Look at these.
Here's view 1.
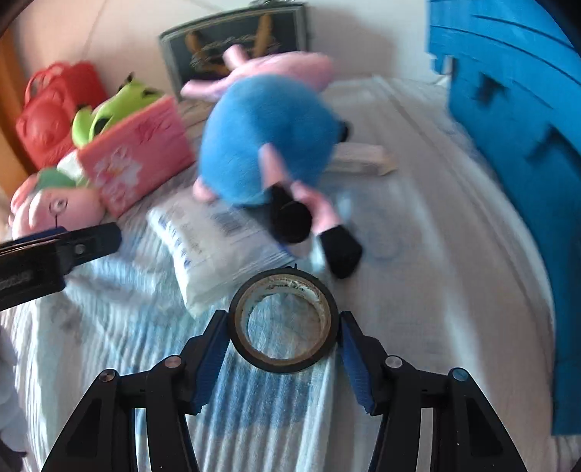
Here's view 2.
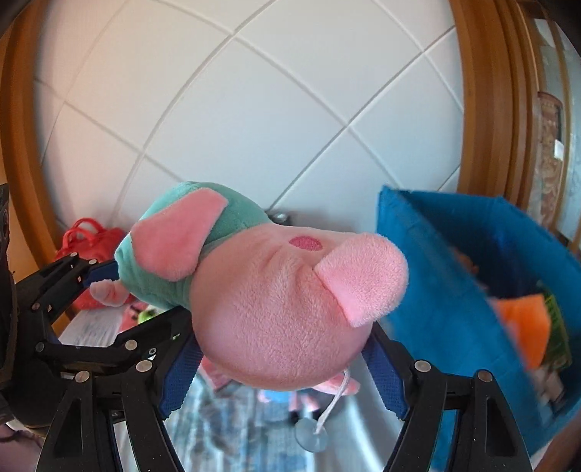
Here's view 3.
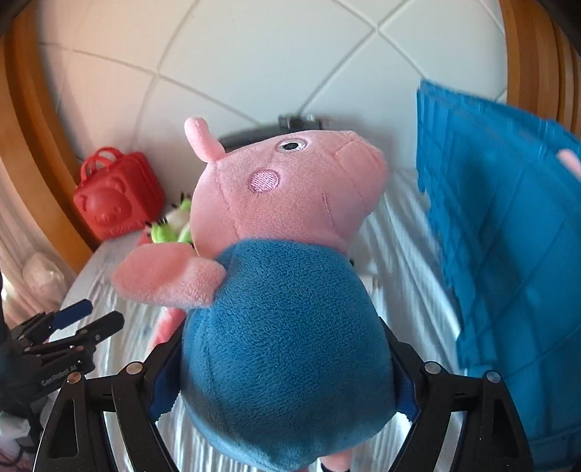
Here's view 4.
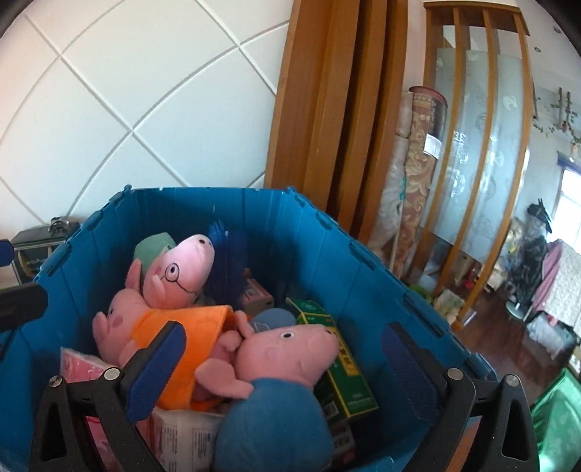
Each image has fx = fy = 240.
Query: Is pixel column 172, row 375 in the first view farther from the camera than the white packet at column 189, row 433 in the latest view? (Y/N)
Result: N
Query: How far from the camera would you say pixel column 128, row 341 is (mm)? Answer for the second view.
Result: 109 millimetres
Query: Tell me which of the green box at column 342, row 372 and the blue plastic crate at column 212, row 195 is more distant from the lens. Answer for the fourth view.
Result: the blue plastic crate
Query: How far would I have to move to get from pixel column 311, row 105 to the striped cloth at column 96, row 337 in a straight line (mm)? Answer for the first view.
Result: 236 millimetres
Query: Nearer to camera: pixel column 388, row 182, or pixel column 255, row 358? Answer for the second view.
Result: pixel column 255, row 358
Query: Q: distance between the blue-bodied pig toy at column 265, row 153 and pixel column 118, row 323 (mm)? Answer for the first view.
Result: 160 millimetres
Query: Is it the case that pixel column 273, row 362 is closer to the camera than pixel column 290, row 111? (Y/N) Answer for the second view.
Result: Y
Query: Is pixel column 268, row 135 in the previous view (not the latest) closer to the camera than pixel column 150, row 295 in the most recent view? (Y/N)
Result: N
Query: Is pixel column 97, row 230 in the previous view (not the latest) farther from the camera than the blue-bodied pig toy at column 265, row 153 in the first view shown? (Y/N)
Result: Y
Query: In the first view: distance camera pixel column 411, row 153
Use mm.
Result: 222 millimetres
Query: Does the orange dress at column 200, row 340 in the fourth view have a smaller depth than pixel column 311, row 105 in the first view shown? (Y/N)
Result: N
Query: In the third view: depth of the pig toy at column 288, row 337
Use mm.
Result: 75 millimetres
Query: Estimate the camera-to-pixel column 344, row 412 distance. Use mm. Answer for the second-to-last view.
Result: 67 millimetres
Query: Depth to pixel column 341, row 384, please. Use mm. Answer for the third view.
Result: 70 millimetres
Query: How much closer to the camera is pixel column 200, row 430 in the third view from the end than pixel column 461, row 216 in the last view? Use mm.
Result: 721 millimetres
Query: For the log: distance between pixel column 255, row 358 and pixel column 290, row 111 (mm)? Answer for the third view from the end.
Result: 620 millimetres
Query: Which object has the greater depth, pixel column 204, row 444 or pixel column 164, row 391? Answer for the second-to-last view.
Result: pixel column 204, row 444
